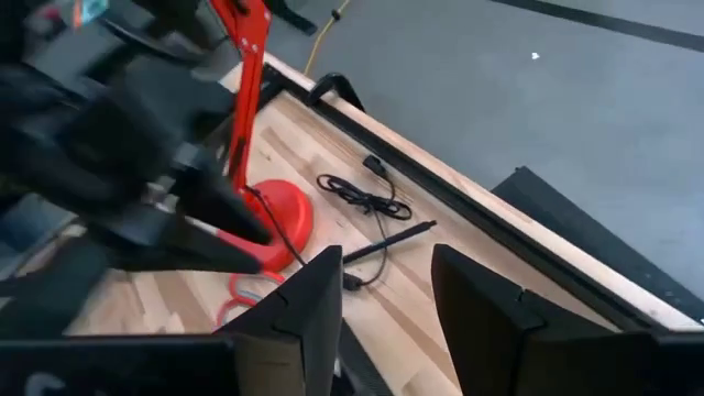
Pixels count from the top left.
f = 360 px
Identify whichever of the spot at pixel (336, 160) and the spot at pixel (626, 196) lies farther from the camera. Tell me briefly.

The spot at pixel (626, 196), by depth.

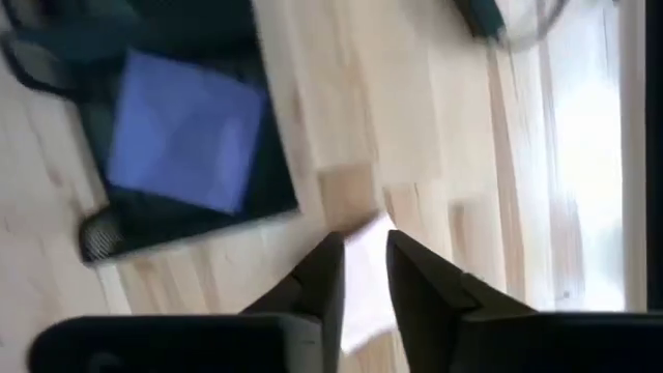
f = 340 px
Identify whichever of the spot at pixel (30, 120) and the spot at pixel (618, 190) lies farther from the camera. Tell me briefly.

The spot at pixel (618, 190), by depth.

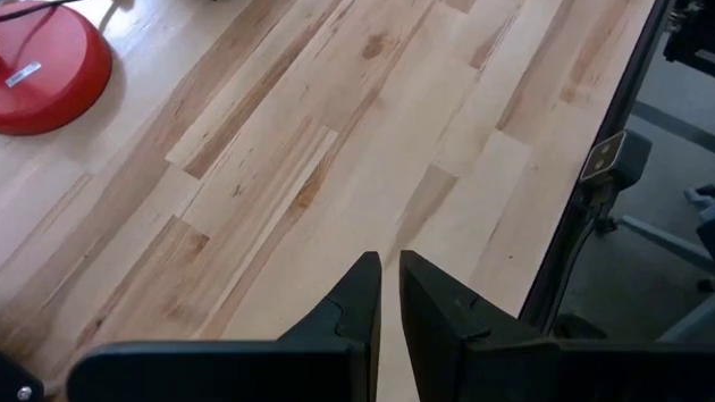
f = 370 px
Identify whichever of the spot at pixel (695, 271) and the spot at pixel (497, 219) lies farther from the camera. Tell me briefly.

The spot at pixel (695, 271), by depth.

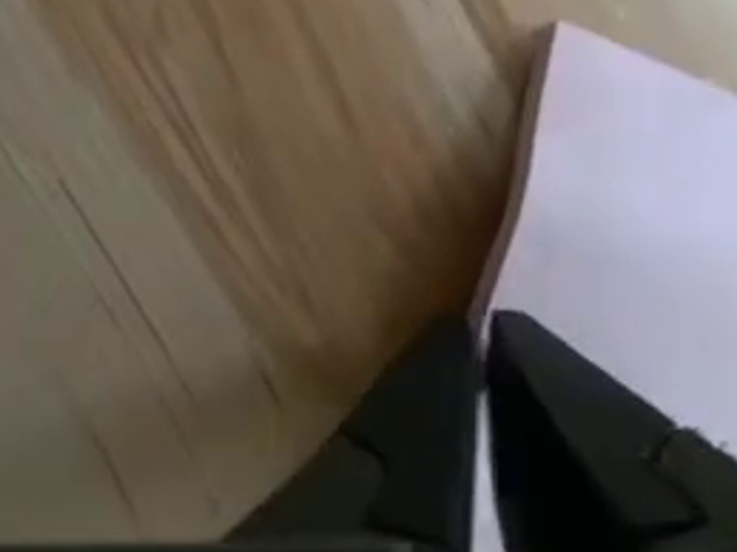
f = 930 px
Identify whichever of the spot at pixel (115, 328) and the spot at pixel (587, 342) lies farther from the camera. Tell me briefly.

The spot at pixel (587, 342), by depth.

